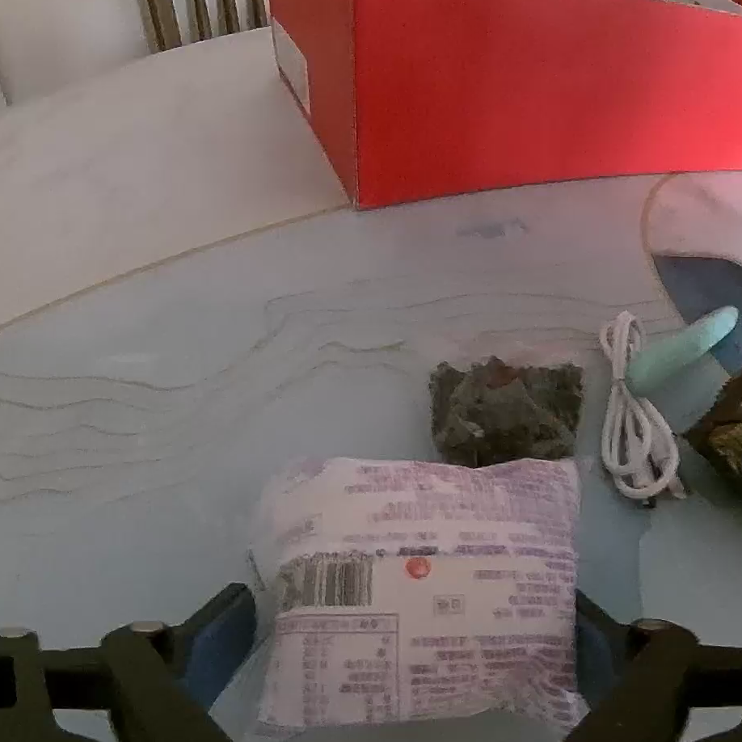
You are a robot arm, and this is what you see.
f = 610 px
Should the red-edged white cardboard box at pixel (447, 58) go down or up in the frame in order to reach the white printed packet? down
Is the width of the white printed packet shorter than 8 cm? Yes
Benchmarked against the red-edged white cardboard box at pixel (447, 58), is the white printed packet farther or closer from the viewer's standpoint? closer
